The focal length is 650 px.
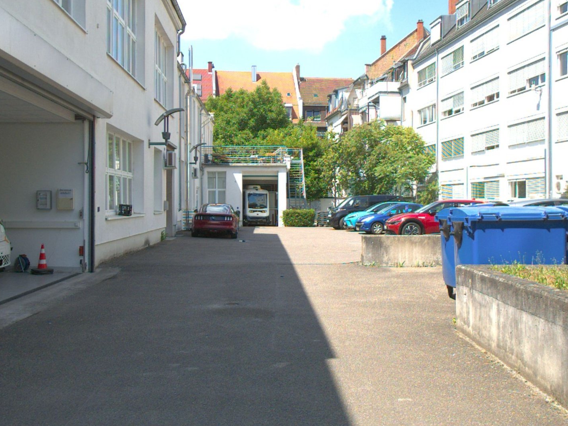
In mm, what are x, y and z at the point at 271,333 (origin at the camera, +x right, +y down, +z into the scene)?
(-143, 1293, 7313)

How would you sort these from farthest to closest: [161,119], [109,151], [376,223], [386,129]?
[386,129] > [376,223] > [161,119] > [109,151]

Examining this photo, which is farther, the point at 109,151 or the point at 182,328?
the point at 109,151

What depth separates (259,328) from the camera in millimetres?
7671

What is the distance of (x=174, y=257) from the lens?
16288mm

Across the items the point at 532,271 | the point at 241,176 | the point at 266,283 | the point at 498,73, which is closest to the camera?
the point at 532,271

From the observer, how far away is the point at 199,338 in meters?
7.08

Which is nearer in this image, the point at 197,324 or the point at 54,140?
the point at 197,324

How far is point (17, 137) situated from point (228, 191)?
1169 inches

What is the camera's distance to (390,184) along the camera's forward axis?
2008 inches

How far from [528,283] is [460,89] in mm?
42616

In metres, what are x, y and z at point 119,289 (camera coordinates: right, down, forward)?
(-2.83, 1.26, 11.03)

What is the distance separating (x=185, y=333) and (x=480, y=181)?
38670mm

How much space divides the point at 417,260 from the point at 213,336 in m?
8.25

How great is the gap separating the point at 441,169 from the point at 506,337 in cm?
4511

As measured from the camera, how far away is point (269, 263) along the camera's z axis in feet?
48.2

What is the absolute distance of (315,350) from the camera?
6.32 m

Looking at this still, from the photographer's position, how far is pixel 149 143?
20.4 meters

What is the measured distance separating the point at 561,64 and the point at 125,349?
33.6 meters

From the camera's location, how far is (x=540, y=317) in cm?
522

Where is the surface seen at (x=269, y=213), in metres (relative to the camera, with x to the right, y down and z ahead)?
(-1.11, 0.00, 47.94)

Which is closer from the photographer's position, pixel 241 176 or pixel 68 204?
pixel 68 204

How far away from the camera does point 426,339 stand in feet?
22.5
